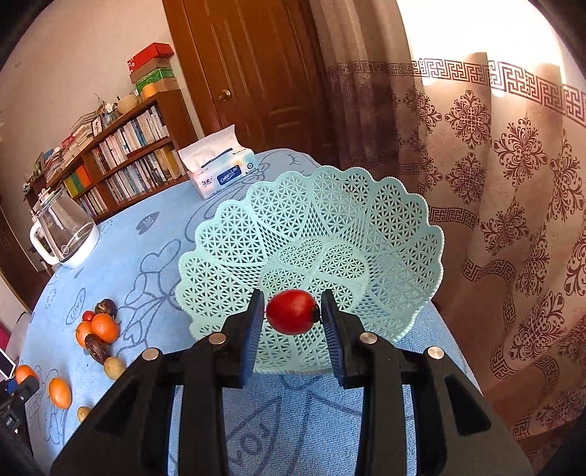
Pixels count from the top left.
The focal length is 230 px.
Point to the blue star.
blue star not visible
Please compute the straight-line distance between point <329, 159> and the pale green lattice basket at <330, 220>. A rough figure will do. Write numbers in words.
forty-five inches
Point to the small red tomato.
<291, 311>
